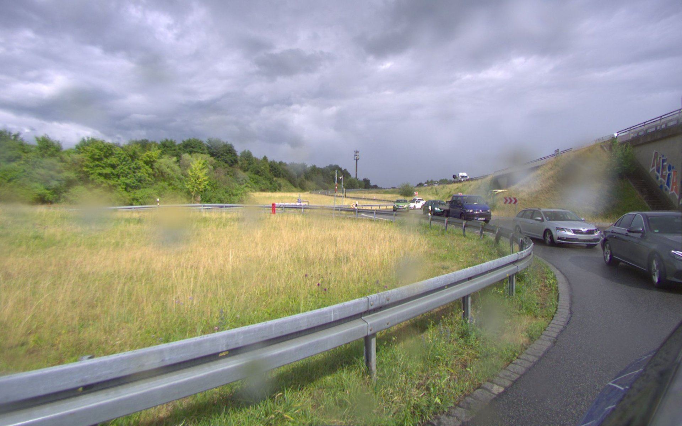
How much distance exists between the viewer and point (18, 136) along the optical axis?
5094cm

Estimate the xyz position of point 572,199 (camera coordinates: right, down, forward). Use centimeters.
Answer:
(1868, -71, 2788)

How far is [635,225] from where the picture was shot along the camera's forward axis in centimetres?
788

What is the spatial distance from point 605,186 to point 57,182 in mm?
58385

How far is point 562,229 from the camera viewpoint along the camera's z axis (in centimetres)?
1341

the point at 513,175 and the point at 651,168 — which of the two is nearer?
the point at 651,168

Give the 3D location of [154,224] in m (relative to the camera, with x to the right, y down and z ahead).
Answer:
(-12.76, 1.08, 24.72)

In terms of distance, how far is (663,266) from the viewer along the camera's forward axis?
6749 mm

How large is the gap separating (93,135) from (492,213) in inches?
2208

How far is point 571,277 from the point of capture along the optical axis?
7745 millimetres

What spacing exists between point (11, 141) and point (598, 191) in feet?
223

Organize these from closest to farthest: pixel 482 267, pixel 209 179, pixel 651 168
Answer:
pixel 482 267
pixel 651 168
pixel 209 179

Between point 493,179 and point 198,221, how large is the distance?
69.1 m

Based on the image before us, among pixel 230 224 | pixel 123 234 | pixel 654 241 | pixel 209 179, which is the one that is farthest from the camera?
pixel 209 179

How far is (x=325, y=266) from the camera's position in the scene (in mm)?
9110

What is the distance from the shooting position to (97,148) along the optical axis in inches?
1870

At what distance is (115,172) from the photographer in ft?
155

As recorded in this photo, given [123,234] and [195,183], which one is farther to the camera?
[195,183]

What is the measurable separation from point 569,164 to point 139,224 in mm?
37410

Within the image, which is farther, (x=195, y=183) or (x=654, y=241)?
(x=195, y=183)

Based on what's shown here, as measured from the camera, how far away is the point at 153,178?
49224 millimetres

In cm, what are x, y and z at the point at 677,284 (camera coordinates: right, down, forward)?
(646, 139, 668)

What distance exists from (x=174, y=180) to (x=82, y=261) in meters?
46.5
